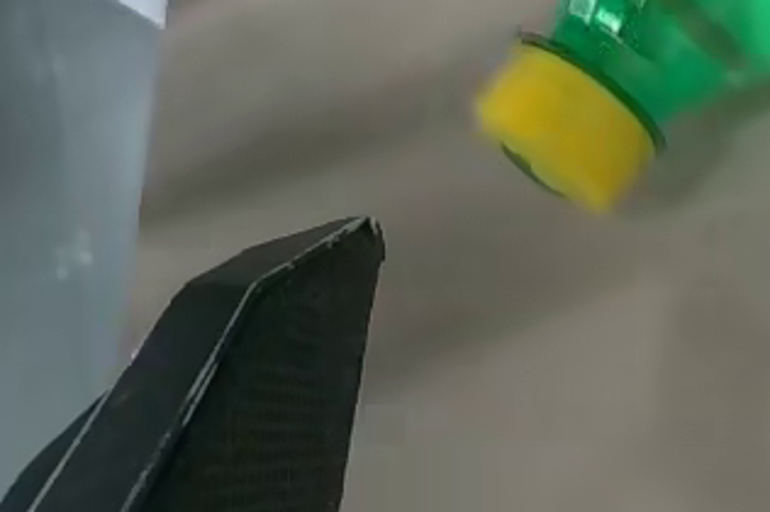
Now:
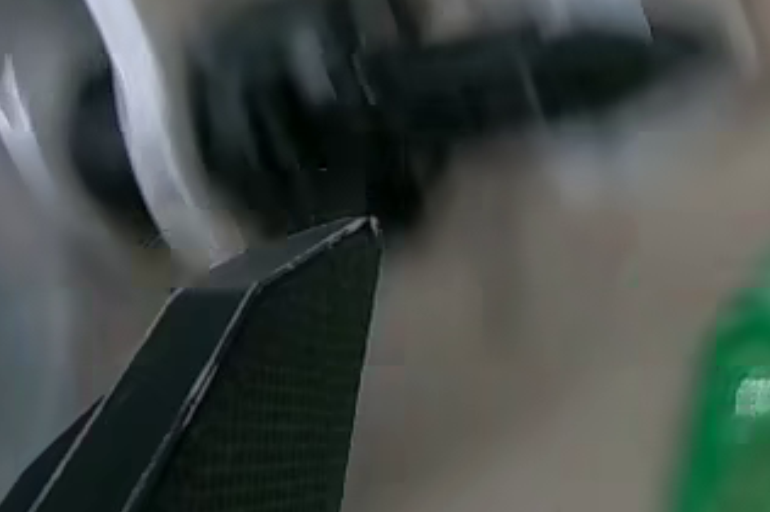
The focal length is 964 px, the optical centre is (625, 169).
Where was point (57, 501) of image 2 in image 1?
on the gripper
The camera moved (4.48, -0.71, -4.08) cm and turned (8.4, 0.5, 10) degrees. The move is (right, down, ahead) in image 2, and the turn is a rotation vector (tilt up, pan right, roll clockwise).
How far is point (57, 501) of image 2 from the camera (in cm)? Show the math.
In image 1: it moves with the camera, so can't triangulate
Depth: about 5.8 cm
